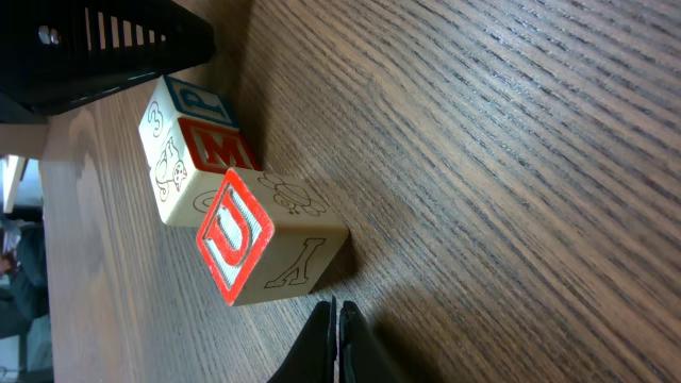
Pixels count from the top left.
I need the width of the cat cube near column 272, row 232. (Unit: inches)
1.6
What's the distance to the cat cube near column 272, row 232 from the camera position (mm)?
87
